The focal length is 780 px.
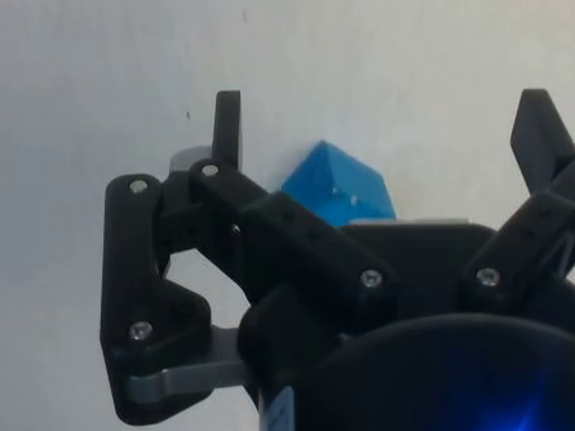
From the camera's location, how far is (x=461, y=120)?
1.603 feet

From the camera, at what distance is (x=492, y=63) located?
0.466 meters

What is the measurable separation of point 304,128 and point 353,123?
3.0cm

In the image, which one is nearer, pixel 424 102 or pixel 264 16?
pixel 264 16

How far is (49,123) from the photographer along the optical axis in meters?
0.457

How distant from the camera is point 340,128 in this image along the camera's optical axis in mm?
482

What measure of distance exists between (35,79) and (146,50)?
64mm

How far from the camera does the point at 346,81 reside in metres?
0.462

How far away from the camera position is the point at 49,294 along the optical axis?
54.0cm

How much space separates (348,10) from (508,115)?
5.04 inches

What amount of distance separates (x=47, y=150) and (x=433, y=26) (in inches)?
9.31

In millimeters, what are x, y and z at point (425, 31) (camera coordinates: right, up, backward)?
(78, 104, -447)

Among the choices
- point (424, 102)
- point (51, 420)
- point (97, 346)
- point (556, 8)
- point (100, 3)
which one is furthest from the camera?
point (51, 420)

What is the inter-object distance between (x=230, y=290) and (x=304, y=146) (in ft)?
0.425

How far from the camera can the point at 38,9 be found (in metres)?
0.414

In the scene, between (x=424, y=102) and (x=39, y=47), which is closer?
(x=39, y=47)

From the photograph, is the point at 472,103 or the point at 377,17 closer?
the point at 377,17

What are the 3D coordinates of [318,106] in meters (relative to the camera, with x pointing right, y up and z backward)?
(0.019, 0.065, -0.470)

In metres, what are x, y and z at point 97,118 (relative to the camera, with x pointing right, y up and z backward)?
(-0.111, 0.057, -0.458)

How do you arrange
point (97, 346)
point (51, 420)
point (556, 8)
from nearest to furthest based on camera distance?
1. point (556, 8)
2. point (97, 346)
3. point (51, 420)

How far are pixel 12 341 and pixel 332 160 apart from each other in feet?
0.892

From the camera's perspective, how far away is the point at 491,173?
0.518 m

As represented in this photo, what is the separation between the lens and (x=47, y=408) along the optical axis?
61.4 centimetres
